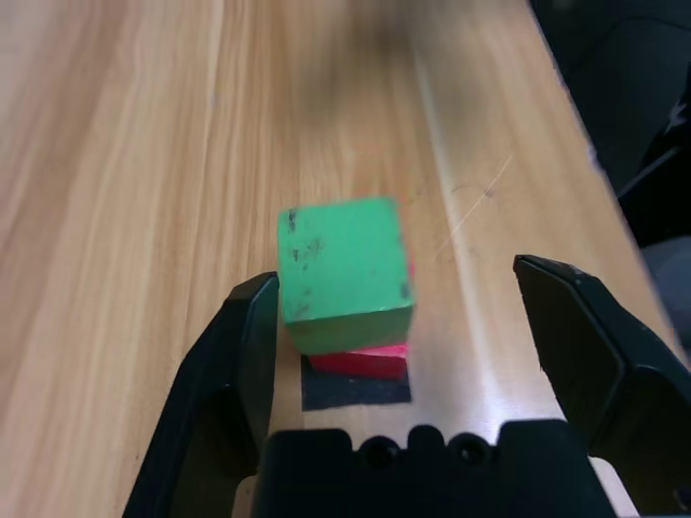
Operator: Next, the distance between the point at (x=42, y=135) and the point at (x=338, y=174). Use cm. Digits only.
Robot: 19.4
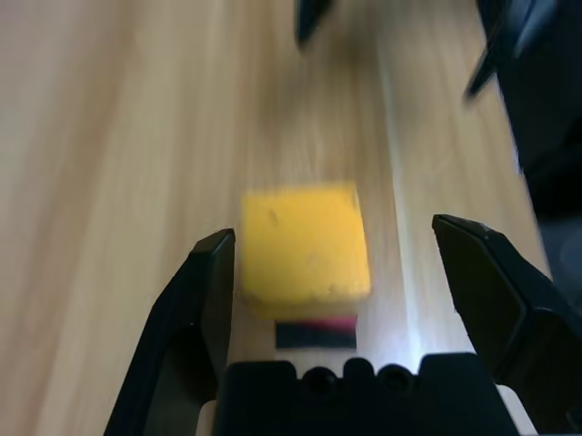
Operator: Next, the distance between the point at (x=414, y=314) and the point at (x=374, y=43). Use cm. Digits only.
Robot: 22.4
